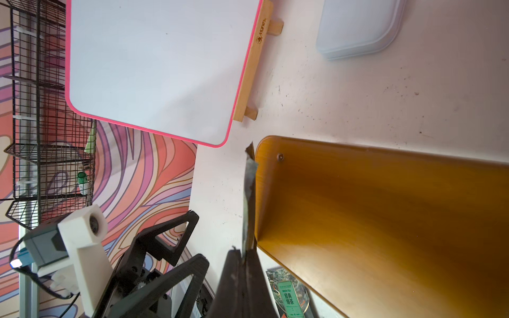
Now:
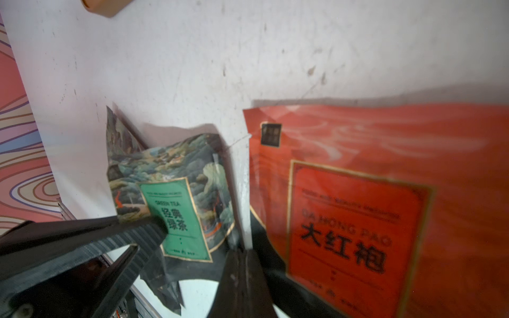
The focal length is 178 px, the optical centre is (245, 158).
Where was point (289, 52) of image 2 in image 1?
out of view
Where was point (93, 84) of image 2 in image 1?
hidden
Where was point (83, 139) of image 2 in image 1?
hidden
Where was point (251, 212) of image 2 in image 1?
out of view
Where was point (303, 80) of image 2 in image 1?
out of view
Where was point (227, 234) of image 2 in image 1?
out of view
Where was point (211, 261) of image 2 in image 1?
out of view
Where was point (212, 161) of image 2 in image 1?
out of view
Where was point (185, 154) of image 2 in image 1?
out of view
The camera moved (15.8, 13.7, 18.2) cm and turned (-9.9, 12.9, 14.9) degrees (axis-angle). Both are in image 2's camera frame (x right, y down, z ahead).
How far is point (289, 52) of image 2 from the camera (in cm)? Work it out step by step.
Same point in image 1: out of view, so can't triangulate
Estimated depth ≈ 6.1 cm
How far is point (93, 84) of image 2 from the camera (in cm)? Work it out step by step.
Same point in image 1: hidden, so can't triangulate
Estimated depth ≈ 16.3 cm
